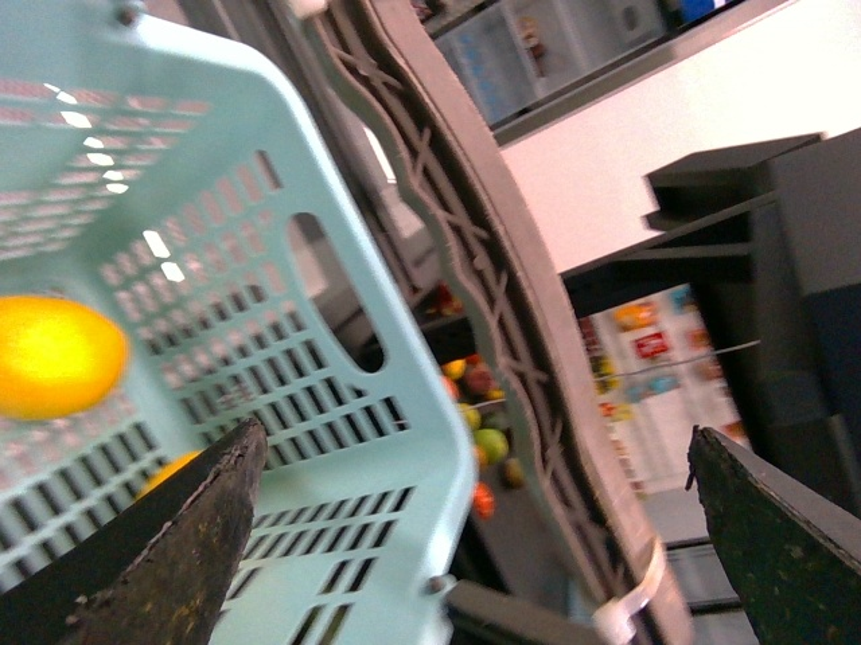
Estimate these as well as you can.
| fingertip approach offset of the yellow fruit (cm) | 16 |
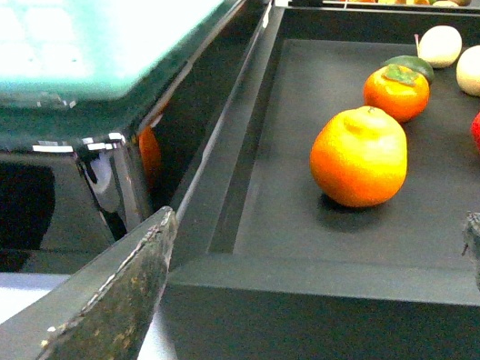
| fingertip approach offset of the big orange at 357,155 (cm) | 19 |
